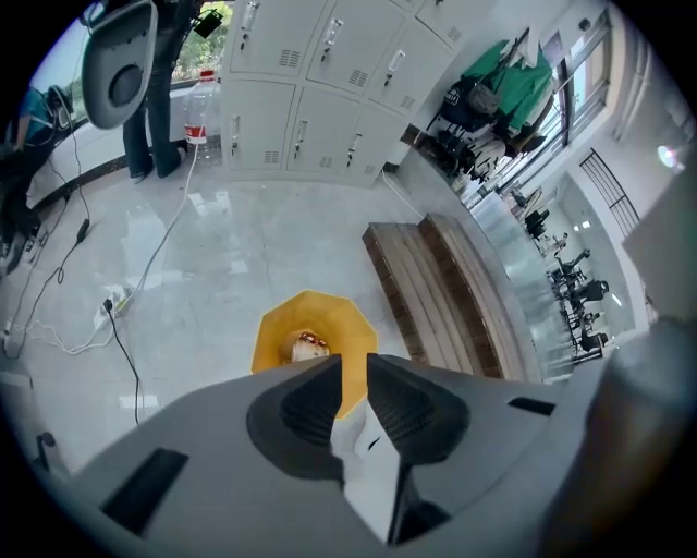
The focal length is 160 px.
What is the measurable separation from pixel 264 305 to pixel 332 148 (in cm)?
84.1

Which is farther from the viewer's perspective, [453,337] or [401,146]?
[401,146]

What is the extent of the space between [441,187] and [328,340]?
1.285 meters

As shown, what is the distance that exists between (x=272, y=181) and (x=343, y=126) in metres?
0.476

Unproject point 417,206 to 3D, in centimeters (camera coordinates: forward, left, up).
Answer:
(124.5, -54.8, 57.4)

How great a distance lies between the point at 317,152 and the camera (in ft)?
2.426

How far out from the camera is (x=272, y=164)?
707 millimetres

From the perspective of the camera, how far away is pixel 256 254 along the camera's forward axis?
591mm

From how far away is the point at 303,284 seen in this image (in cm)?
61.5

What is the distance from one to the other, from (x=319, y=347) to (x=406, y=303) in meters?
0.376

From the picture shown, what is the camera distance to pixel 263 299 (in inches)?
21.03

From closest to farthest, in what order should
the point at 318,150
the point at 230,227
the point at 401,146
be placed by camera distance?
1. the point at 230,227
2. the point at 318,150
3. the point at 401,146

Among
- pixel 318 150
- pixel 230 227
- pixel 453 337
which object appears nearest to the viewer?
pixel 230 227

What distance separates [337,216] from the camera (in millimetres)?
847

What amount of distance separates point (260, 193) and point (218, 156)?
0.470m

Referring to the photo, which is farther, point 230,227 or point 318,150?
point 318,150

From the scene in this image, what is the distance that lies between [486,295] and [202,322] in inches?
49.92

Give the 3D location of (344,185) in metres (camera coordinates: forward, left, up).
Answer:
(1.006, 0.044, 0.597)

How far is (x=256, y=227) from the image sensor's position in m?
0.639

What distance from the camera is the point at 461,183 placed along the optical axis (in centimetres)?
101.6

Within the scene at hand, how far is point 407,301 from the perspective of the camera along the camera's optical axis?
0.645m

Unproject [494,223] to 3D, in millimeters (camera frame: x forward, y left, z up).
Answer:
(2199, -2445, 884)

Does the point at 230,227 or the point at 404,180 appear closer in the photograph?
the point at 230,227
